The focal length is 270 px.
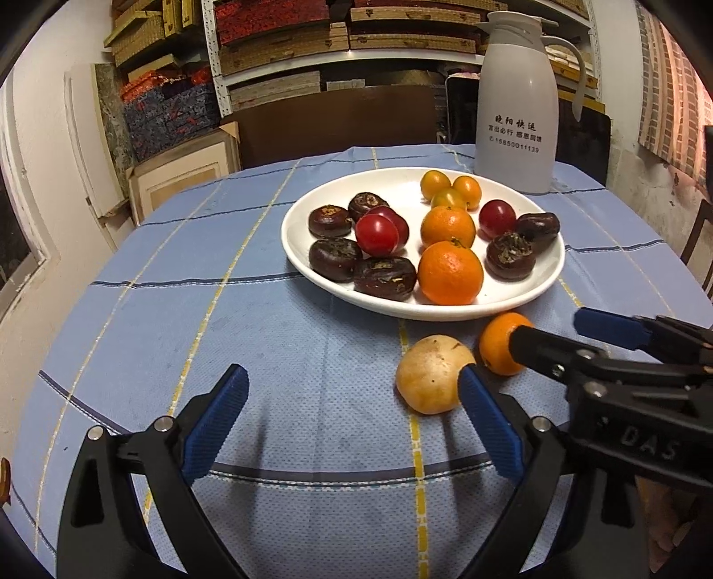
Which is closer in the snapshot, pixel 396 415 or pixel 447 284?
pixel 396 415

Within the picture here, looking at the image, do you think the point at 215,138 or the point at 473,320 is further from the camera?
the point at 215,138

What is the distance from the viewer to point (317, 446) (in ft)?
0.424

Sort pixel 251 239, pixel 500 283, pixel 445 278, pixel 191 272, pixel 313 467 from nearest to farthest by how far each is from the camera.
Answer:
pixel 313 467 < pixel 445 278 < pixel 500 283 < pixel 191 272 < pixel 251 239

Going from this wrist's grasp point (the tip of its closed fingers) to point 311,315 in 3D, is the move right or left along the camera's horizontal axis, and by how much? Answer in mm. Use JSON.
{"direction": "left", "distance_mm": 31}

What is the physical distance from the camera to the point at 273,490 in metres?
0.111

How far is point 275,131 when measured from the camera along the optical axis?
3.132 ft

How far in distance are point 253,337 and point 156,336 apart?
0.105 meters

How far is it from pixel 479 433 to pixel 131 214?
1.609 metres

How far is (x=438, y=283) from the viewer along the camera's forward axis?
0.531 feet

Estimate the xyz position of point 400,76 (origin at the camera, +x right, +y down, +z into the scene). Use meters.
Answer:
(0.205, -0.926, 0.885)

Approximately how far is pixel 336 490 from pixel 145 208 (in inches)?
57.51

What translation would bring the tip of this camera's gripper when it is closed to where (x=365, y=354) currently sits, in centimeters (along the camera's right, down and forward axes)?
(0.8, 0.4, 4.1)

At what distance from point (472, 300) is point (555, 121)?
359 millimetres

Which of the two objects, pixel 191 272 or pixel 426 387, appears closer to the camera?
pixel 426 387

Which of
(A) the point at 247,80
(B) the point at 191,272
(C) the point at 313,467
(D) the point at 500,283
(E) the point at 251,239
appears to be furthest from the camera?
(A) the point at 247,80

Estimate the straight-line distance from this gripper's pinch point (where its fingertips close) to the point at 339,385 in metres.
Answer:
0.034

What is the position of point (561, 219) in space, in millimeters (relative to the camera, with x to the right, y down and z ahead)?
(279, -99, 278)

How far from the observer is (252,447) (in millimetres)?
130

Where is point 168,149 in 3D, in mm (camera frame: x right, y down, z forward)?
(-855, -667, 929)

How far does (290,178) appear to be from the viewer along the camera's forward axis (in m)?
0.444

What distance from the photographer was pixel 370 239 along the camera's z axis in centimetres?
18.4

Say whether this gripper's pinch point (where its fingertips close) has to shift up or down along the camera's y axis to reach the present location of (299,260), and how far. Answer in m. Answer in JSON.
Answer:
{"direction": "up", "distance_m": 0.058}

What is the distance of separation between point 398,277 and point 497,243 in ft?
0.303

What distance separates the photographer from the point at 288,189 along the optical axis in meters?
0.405

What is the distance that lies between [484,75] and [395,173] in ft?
0.754

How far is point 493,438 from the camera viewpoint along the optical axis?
0.074 metres
